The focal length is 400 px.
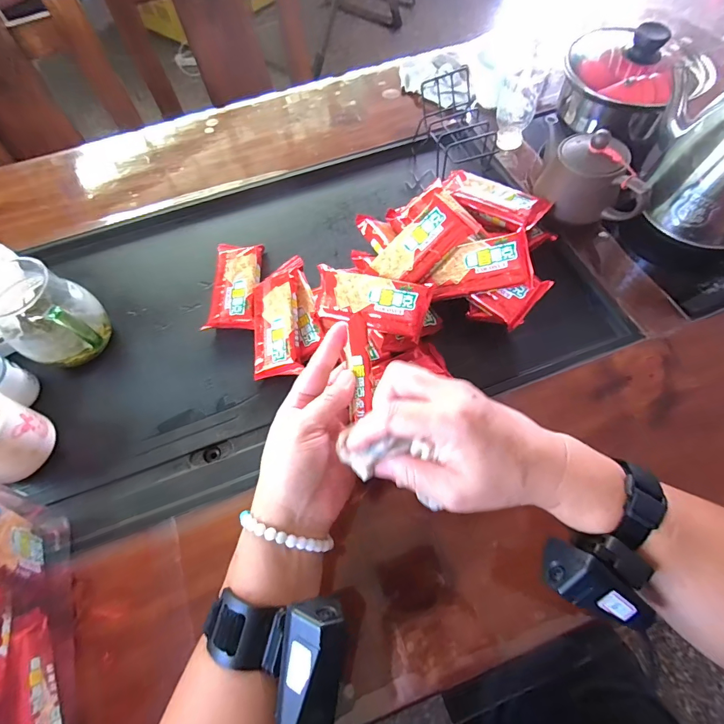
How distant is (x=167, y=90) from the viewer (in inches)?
37.09

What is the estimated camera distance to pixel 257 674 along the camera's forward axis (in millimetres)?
237

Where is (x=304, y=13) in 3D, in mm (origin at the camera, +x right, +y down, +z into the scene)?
(-275, -1675, 1897)

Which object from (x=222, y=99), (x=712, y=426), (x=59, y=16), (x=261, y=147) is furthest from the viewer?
(x=222, y=99)

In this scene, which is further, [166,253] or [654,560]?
[166,253]

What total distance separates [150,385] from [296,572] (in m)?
0.270

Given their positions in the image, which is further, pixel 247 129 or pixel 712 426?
pixel 247 129

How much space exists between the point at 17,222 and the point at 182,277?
234 millimetres

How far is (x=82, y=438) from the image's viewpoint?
39.8cm

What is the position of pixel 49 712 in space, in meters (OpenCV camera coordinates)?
(-0.214, 0.240, 0.271)

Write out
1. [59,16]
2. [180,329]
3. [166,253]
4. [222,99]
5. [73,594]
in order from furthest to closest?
[222,99] > [59,16] > [166,253] > [180,329] > [73,594]

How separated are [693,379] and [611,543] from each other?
232 mm

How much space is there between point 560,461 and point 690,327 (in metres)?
0.269

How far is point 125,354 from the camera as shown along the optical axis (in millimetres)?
444

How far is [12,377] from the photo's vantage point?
0.384 meters

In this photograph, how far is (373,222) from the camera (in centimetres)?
46.2

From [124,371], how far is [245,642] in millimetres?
318

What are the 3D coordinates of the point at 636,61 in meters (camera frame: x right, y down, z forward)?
(0.319, -0.349, 0.459)

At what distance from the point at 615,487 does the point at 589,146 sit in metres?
0.356

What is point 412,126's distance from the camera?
22.68 inches

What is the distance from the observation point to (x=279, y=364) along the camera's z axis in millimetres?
395

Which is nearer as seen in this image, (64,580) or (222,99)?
(64,580)

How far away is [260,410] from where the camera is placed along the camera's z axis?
1.323ft
